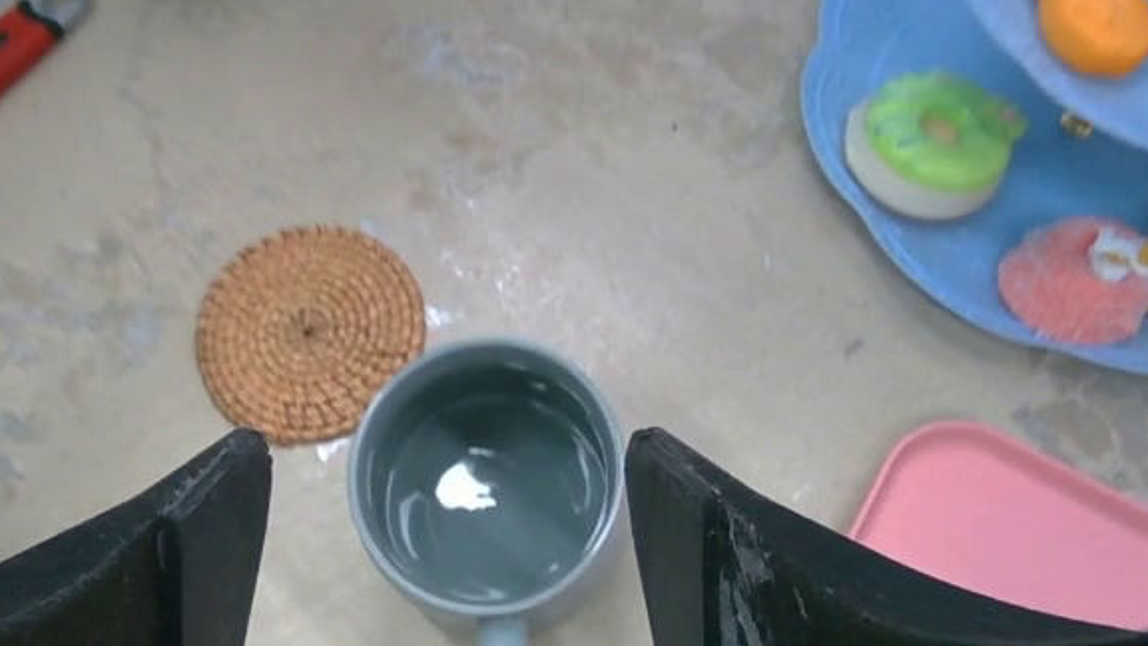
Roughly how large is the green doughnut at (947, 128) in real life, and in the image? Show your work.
Physical size: about 6.2 cm
Edge pixels: (873, 98), (1007, 165)
Size in pixels = sqrt((1007 - 873)^2 + (165 - 98)^2) = 150 px
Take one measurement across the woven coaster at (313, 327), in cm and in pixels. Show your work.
Physical size: about 10.9 cm
Edge pixels: (227, 417), (382, 243)
Size in pixels = sqrt((382 - 227)^2 + (417 - 243)^2) = 233 px
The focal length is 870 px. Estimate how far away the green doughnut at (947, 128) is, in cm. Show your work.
Depth = focal length * physical size / size in pixels = 870 * 6.2 / 150 = 36.0 cm
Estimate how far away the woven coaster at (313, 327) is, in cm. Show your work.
Depth = focal length * physical size / size in pixels = 870 * 10.9 / 233 = 40.7 cm
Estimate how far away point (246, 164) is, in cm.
44.1
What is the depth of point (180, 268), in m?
0.423
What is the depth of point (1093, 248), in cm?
34.1
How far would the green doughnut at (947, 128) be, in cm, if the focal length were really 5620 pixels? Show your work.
Depth = focal length * physical size / size in pixels = 5620 * 6.2 / 150 = 232.3 cm
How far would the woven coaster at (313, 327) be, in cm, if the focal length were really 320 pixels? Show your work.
Depth = focal length * physical size / size in pixels = 320 * 10.9 / 233 = 15.0 cm
